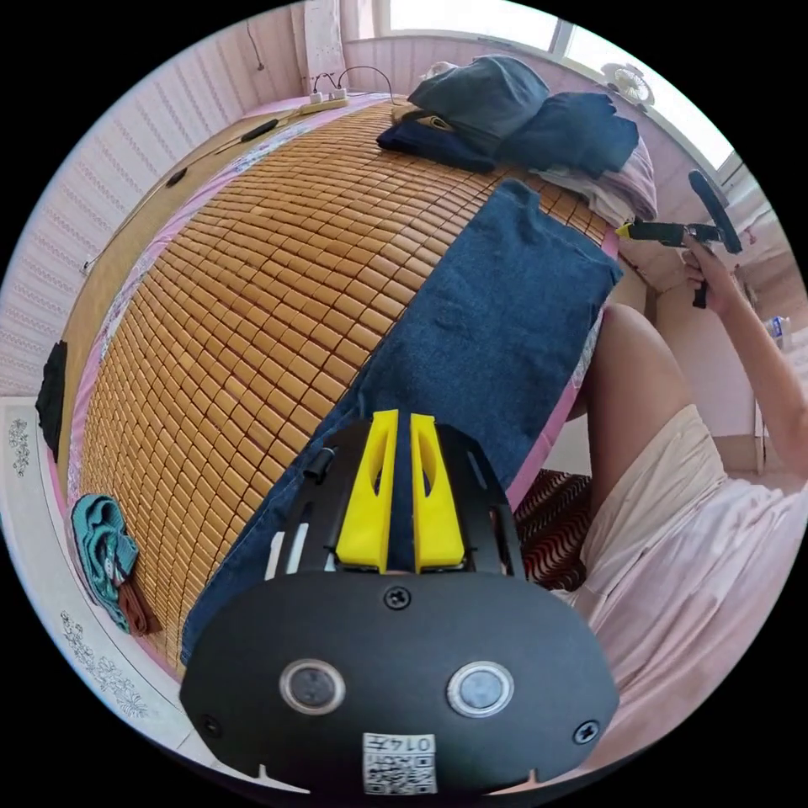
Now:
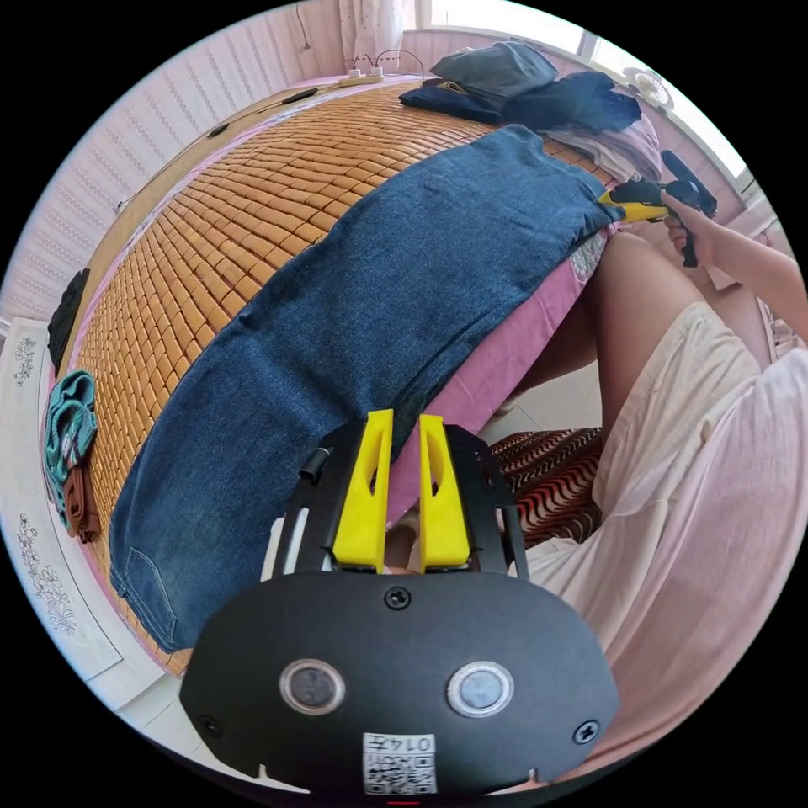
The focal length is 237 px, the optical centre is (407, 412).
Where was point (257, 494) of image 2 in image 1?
hidden
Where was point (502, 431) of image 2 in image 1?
hidden
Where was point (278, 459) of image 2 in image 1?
hidden
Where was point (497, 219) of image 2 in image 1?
[509, 352]
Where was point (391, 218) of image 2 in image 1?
[413, 376]
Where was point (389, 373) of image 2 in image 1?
hidden
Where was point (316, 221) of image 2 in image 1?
[328, 365]
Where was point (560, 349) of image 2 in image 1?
hidden
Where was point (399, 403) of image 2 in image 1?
hidden
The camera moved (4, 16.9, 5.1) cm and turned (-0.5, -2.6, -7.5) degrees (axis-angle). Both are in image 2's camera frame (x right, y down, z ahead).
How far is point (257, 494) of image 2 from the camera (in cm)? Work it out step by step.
Match in image 1: hidden, so can't triangulate
Depth by eye ≈ 17.5 cm
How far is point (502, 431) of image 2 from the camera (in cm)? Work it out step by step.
Match in image 1: hidden, so can't triangulate
Depth by eye ≈ 75.6 cm
